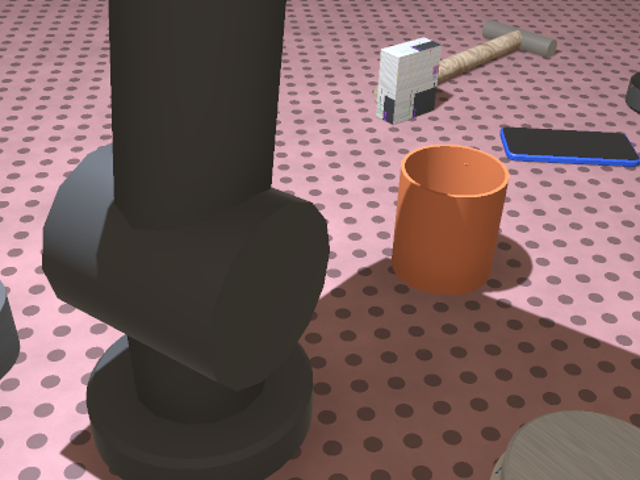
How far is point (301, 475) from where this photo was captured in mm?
467

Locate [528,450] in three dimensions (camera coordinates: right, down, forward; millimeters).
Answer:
(93, 93, 329)

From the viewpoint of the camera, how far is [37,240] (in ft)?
2.199

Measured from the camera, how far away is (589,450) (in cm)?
33.0

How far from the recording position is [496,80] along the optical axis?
100.0 centimetres

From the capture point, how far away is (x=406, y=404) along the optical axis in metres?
0.518

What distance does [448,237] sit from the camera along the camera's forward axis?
0.587 metres

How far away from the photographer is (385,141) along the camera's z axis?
0.846 metres

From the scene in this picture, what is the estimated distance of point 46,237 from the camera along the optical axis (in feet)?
1.363

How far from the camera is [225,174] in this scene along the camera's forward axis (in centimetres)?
37.4

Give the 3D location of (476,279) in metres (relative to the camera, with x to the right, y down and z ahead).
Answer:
(0.129, 0.033, 0.619)
